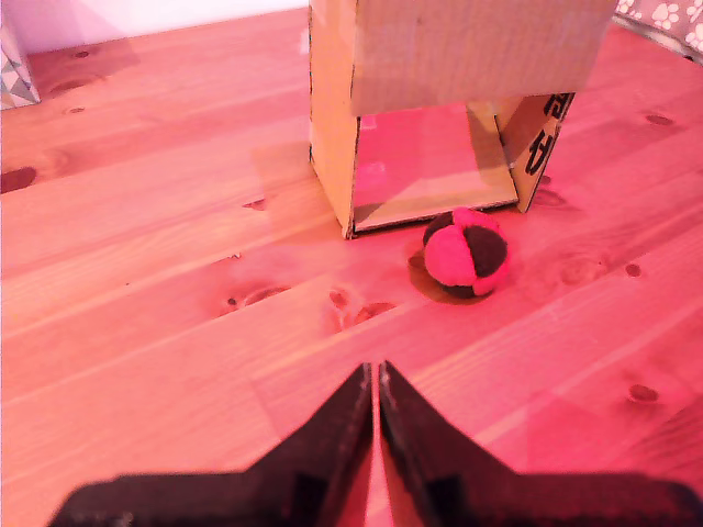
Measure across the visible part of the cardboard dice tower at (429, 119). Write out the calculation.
True size ≈ 17.7 cm
Edge pixels: (311, 119), (564, 119)
Apparent size = 564 - 311 = 253 px
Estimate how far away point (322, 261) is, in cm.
34.9
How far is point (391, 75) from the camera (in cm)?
27.3
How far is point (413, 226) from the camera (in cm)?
37.8
